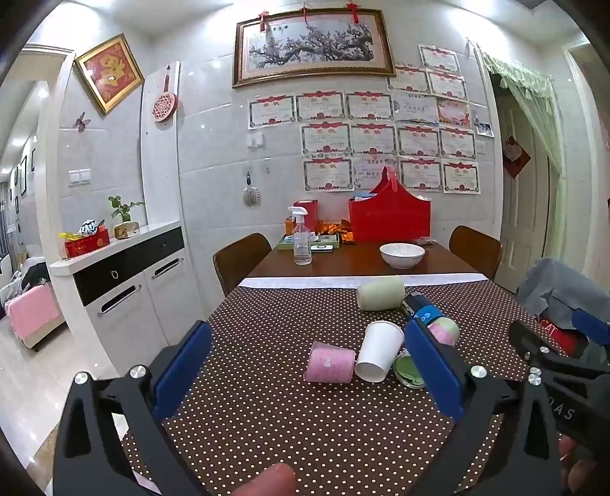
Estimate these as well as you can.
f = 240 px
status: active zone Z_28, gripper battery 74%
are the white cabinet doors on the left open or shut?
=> The white cabinet doors are shut.
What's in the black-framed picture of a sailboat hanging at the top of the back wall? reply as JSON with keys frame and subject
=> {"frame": "brown and gold, not black", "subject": "a blossoming tree, not a sailboat"}
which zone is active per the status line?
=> Z_28
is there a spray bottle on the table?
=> Yes, there's a clear spray bottle toward the back of the table.
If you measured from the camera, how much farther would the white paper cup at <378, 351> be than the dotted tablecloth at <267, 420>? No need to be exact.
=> 58 millimeters
